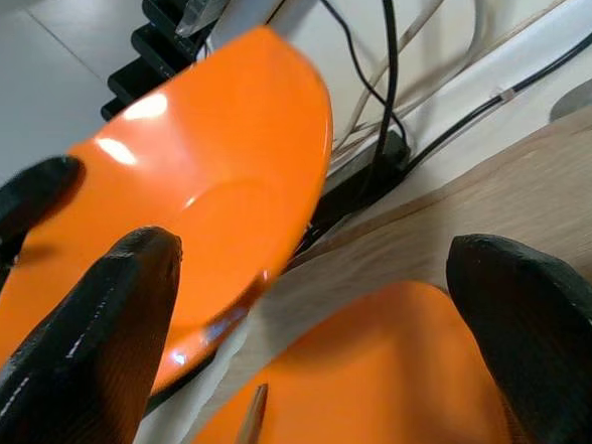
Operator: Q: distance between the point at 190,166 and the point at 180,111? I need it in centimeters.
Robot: 3.4
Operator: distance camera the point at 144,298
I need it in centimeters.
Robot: 7.4
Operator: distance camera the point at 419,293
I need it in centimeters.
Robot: 21.2
